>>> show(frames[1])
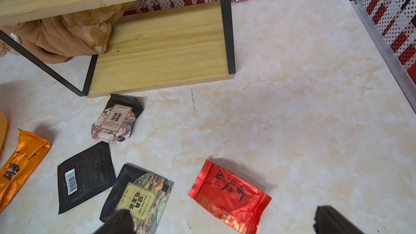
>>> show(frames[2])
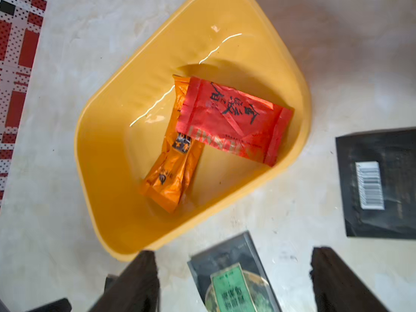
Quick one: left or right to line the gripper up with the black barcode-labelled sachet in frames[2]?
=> right
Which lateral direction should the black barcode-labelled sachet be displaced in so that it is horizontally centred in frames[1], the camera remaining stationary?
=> right
